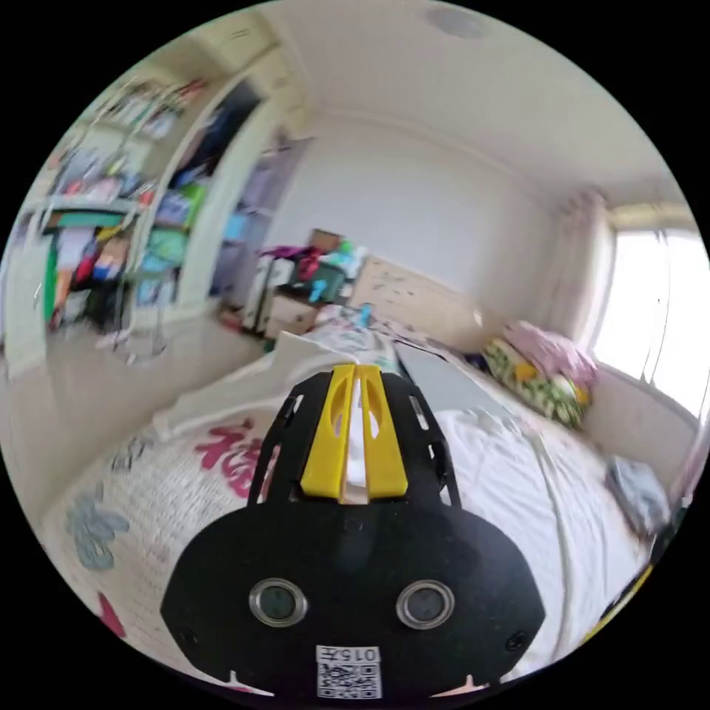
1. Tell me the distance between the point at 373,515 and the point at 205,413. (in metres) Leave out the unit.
0.4
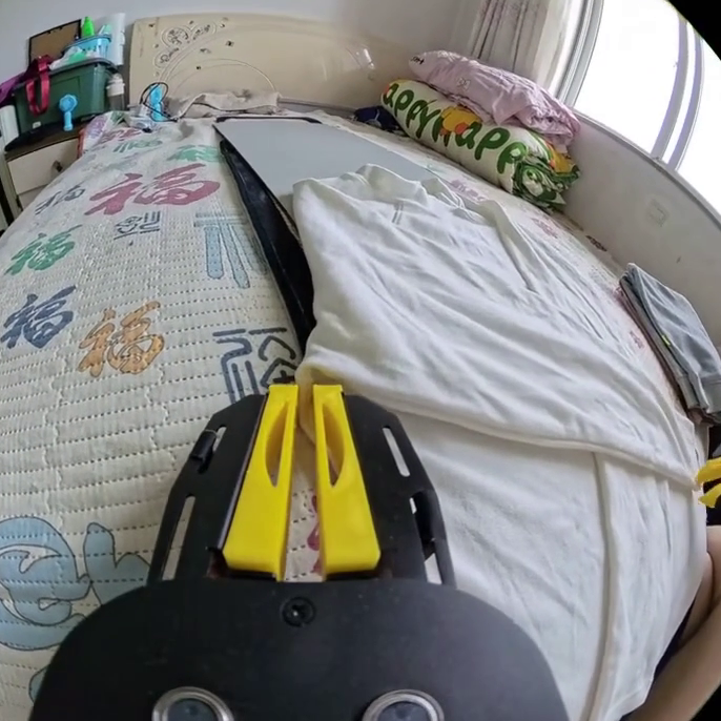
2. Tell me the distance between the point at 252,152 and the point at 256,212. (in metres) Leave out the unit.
0.4
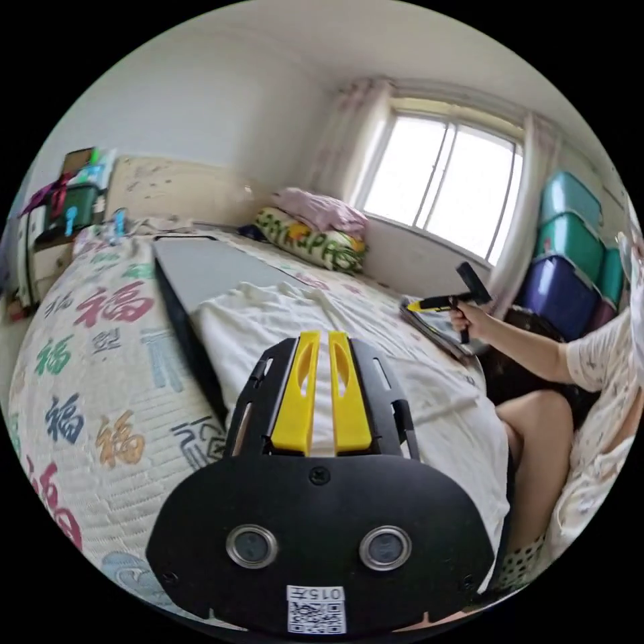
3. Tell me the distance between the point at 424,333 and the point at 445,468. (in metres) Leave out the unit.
0.8
